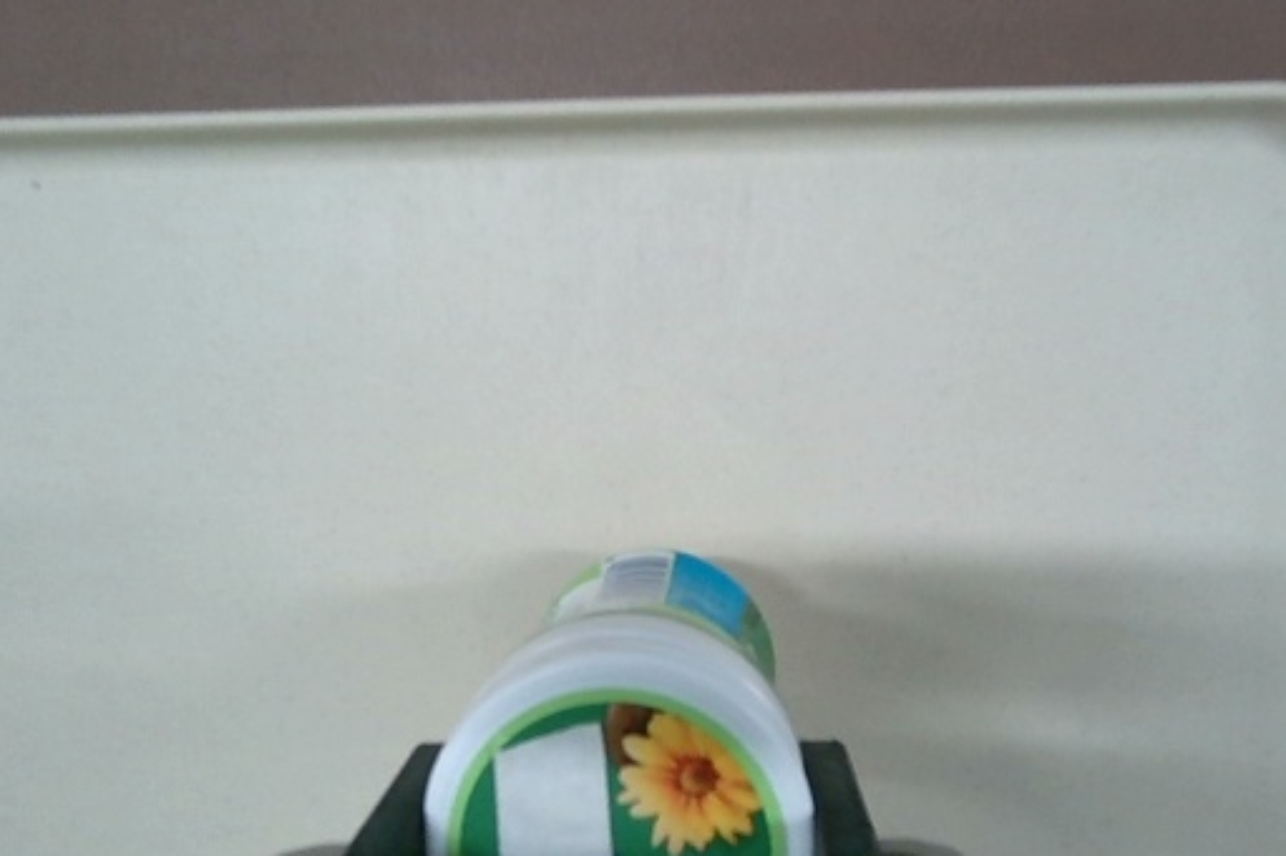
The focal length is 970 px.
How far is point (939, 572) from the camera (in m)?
0.237
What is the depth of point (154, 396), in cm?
25.0
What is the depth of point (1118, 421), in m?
0.231
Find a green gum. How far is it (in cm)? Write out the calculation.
Pixel: (620, 847)
Edge pixels: (426, 848), (798, 750)
Apparent size = √((798 − 426)² + (848 − 750)²) = 385 px
Real size ≈ 5.1 cm
Distance from the camera = focal length × real size ÷ apparent size = 970 × 5.1 ÷ 385 = 12.8 cm
